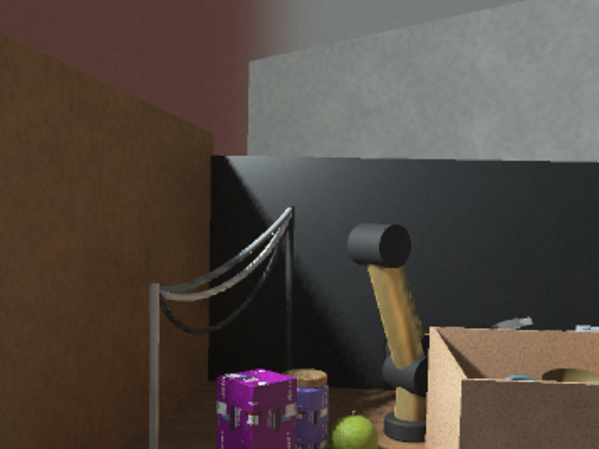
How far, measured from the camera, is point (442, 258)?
5.119 feet

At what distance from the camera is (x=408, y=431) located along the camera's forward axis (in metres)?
1.185

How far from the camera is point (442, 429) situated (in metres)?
0.906

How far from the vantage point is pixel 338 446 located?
1053 mm

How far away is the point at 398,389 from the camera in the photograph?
1223 mm

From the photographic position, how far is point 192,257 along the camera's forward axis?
4.986 feet

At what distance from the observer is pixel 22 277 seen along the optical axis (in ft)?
2.842

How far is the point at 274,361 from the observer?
162.4cm

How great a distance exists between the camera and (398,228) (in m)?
1.149
